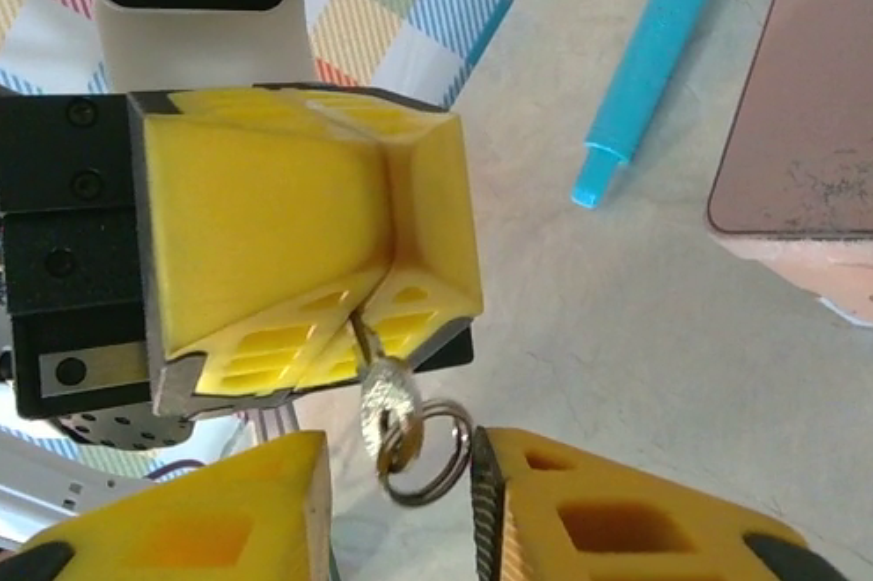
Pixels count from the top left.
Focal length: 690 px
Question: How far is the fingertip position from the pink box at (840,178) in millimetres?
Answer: 195 millimeters.

